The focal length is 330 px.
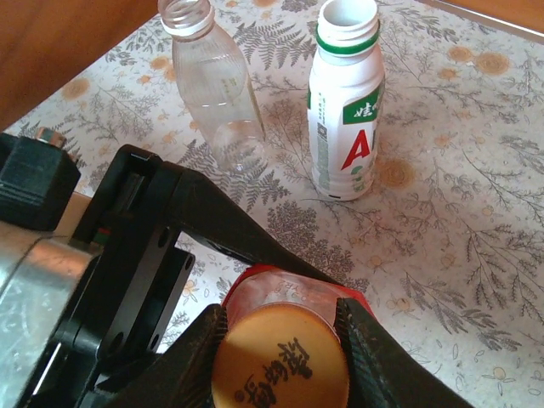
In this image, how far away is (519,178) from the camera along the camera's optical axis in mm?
342

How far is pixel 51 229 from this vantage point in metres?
0.066

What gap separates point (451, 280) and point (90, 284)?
307mm

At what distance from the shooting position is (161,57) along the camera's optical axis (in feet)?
1.720

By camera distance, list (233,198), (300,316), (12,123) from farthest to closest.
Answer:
(12,123) > (233,198) > (300,316)

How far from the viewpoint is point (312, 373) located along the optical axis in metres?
0.070

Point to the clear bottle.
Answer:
[217,84]

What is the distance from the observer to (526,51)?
1.350ft

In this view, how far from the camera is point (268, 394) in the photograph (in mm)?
69

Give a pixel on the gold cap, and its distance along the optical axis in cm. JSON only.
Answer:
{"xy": [281, 365], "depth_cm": 7.0}

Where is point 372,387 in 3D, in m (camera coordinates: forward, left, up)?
(0.061, -0.018, -0.033)

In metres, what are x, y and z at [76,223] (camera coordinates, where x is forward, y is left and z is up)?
(0.110, 0.066, -0.006)

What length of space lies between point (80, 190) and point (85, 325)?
0.385 meters

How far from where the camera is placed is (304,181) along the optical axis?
0.382 meters

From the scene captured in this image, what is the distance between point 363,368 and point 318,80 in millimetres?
208

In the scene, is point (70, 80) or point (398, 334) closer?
point (398, 334)

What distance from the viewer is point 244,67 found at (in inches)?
11.70

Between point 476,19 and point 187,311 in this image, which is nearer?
point 187,311

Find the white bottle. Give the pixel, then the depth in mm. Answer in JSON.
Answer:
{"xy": [342, 119], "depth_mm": 247}

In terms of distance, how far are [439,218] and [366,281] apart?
0.101 metres
